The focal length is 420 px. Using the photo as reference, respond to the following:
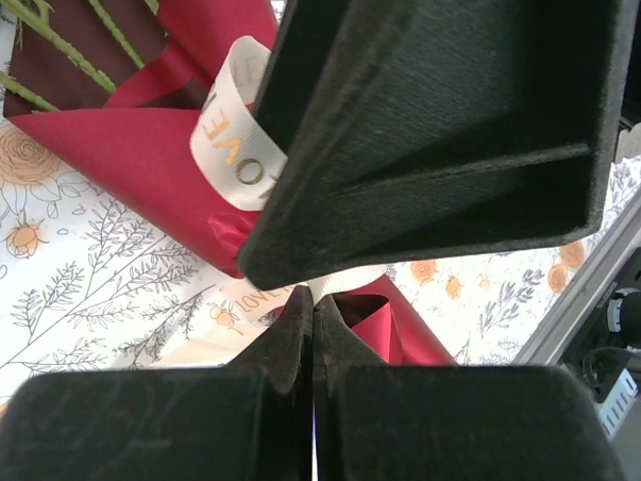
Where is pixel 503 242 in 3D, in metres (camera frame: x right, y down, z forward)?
(0.039, 0.000, 0.090)

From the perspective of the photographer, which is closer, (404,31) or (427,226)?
(404,31)

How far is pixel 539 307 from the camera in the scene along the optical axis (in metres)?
0.43

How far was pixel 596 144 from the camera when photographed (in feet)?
0.23

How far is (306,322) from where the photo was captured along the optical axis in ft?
0.35

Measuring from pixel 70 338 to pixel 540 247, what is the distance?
10.50 inches

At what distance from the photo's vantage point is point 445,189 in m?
0.09

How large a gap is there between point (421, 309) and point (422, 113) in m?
0.31

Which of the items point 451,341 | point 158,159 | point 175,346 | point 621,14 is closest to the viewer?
point 621,14

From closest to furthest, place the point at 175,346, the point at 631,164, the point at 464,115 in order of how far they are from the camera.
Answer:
the point at 464,115 < the point at 175,346 < the point at 631,164

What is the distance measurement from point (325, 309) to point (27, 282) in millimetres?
220

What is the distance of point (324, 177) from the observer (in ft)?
0.27

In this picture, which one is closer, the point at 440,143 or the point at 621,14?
the point at 621,14

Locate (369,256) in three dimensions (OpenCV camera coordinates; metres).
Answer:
(0.012, 0.004, 0.100)

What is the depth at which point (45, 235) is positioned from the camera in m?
0.25

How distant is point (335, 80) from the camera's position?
2.80 inches

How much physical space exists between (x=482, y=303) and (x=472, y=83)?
357 millimetres

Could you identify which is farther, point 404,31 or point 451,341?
point 451,341

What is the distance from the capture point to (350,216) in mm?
92

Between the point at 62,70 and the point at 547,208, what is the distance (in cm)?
28.7

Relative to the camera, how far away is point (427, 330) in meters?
0.27

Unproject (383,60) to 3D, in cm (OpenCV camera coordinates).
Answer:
(0.9, -2.7, 6.3)
